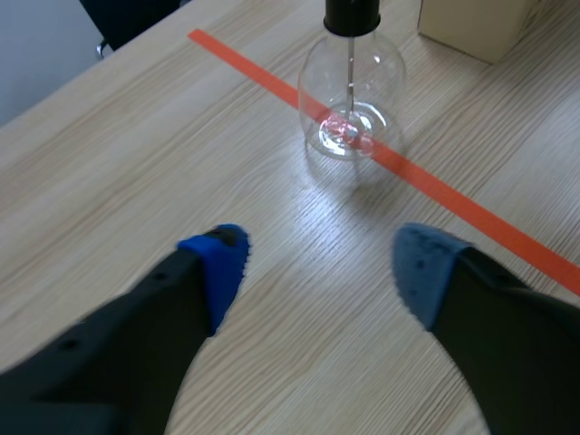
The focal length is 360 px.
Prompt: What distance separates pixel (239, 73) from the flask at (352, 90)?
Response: 176 millimetres

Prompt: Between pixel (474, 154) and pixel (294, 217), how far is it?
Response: 165 millimetres

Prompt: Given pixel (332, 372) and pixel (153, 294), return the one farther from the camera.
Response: pixel (332, 372)

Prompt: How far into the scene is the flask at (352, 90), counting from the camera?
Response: 269 millimetres

